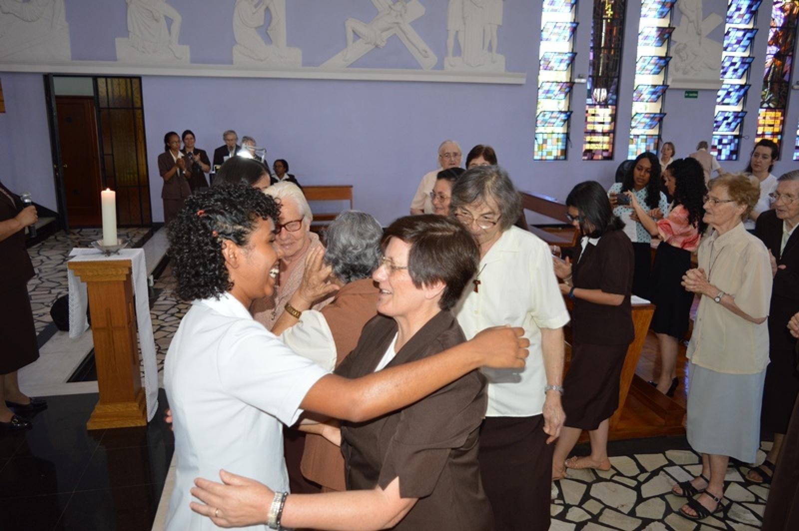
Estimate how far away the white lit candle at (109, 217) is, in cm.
336.1
